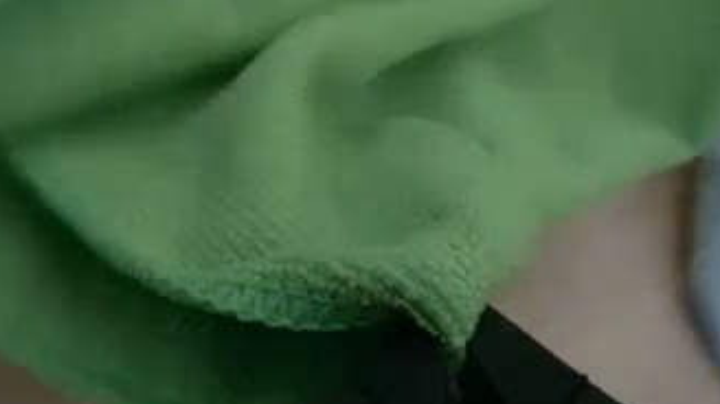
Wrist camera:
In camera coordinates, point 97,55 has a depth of 14.8 centimetres.
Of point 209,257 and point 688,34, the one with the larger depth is point 688,34.
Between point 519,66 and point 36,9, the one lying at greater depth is point 519,66.
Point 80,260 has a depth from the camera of 14.5 centimetres.
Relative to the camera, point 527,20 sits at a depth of 22.8 centimetres.
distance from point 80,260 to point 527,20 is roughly 15.5 centimetres
